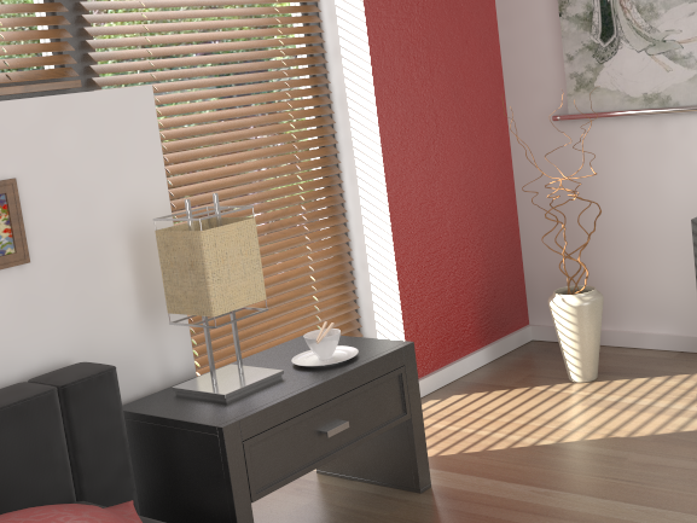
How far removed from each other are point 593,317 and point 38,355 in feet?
6.23

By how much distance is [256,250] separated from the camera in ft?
8.90

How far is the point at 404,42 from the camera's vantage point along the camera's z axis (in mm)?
3750

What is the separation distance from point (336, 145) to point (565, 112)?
0.93m

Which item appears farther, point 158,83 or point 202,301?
point 158,83

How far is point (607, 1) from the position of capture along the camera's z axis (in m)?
3.83

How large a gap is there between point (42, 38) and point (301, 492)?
145 cm

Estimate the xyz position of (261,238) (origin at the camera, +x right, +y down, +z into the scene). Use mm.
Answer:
(-281, -76, 3525)

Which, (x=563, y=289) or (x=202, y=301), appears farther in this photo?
(x=563, y=289)

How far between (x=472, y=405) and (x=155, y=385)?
1.24 meters

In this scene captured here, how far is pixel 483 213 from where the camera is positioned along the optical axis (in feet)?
13.6

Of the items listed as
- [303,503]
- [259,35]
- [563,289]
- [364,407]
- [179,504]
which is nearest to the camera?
[179,504]

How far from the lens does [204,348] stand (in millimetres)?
3356

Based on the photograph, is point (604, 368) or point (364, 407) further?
point (604, 368)

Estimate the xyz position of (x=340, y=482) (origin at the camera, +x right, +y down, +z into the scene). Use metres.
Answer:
(-0.02, 0.64, 3.17)

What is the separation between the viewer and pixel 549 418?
3438mm

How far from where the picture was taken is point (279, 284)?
360 cm

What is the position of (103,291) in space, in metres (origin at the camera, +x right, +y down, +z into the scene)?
(-0.61, 0.07, 2.74)

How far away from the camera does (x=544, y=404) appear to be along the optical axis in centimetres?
358

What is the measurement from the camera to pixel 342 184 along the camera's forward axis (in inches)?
151

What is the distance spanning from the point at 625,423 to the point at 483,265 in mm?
1032

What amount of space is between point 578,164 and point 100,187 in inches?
79.9

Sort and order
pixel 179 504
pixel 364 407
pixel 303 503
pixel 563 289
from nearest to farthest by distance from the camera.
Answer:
pixel 179 504, pixel 364 407, pixel 303 503, pixel 563 289
